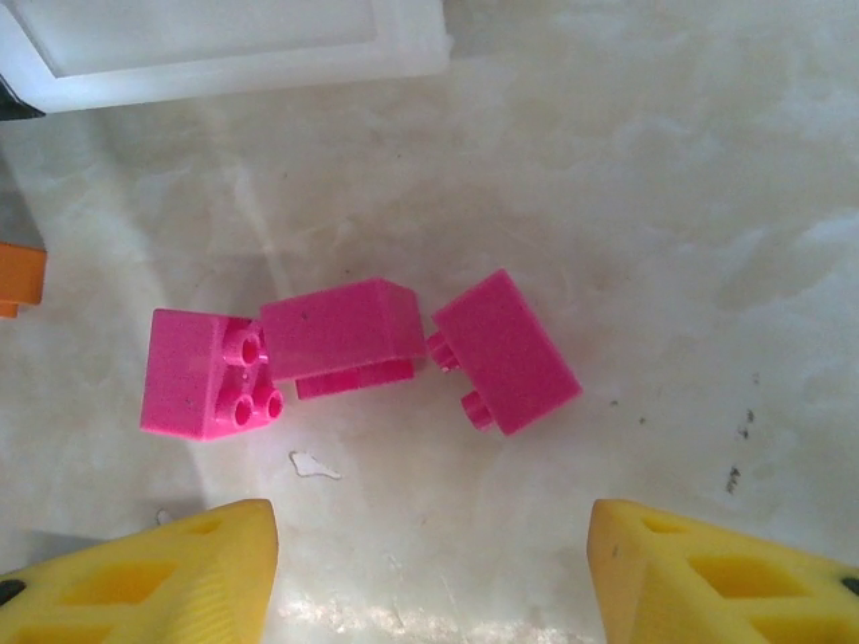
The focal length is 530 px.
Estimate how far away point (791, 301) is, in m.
0.129
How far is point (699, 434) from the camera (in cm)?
13.2
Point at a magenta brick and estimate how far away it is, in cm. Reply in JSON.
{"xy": [353, 336], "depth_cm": 12.1}
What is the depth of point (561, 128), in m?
0.143
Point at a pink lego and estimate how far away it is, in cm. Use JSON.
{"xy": [490, 336], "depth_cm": 11.4}
